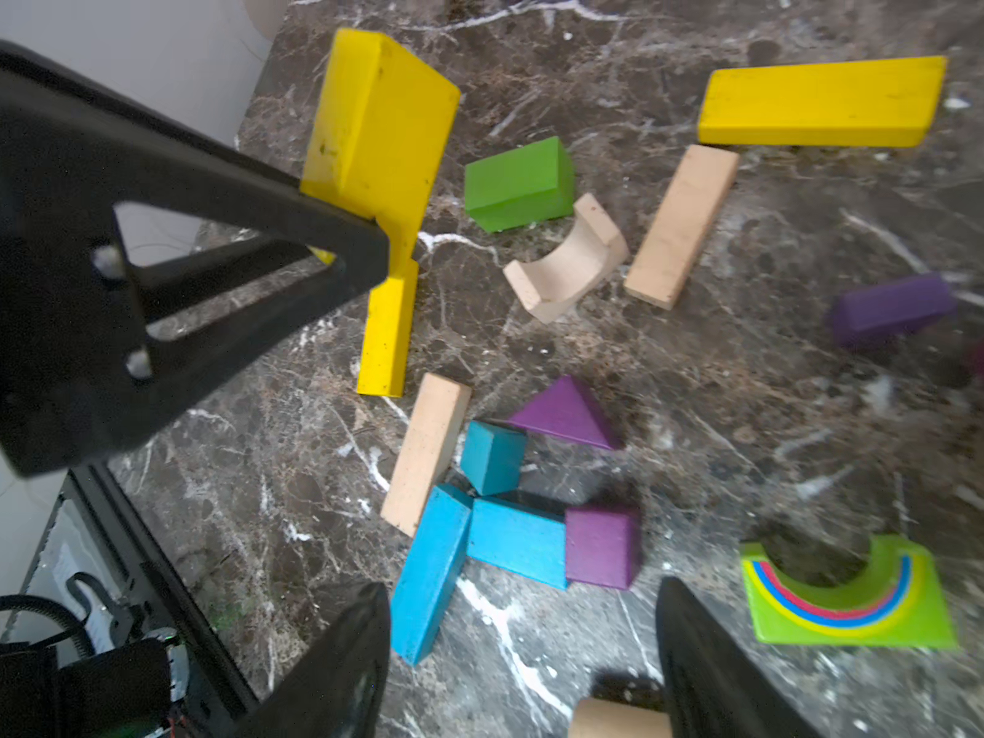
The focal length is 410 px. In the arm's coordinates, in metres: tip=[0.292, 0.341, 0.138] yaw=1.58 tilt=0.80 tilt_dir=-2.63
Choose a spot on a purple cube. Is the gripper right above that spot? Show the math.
Purple cube: pixel (602, 545)
Spot straight below the gripper: (622, 538)
Error right in the picture: about -0.009 m
Error up in the picture: about -0.004 m
Picture right, in the arm's axes = (cos(yaw), sin(yaw)) = (cos(1.58), sin(1.58)) = (-0.009, 1.000)
Picture up, in the arm's axes = (-sin(yaw), cos(yaw)) = (-1.000, -0.009)
Move = error right * picture right + error up * picture up = -0.009 * (-0.009, 1.000) + (-0.004) * (-1.000, -0.009) = (0.004, -0.009) m
New position = tip + move = (0.292, 0.341) + (0.004, -0.009) = (0.296, 0.332) m
Length of the move = sqrt(0.004^2 + (-0.009)^2) = 0.010 m
Lined up (within 0.02 m)? 0.010 < 0.02, so yes
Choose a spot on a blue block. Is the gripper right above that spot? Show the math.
Blue block: pixel (519, 539)
Spot straight below the gripper: (622, 538)
Error right in the picture: about -0.057 m
Error up in the picture: about -0.006 m
Picture right, in the arm's axes = (cos(yaw), sin(yaw)) = (cos(1.58), sin(1.58)) = (-0.009, 1.000)
Picture up, in the arm's axes = (-sin(yaw), cos(yaw)) = (-1.000, -0.009)
Move = error right * picture right + error up * picture up = -0.057 * (-0.009, 1.000) + (-0.006) * (-1.000, -0.009) = (0.007, -0.057) m
New position = tip + move = (0.292, 0.341) + (0.007, -0.057) = (0.299, 0.284) m
Length of the move = sqrt(0.007^2 + (-0.057)^2) = 0.057 m
Lined up (within 0.02 m)? 0.057 >= 0.02, so no
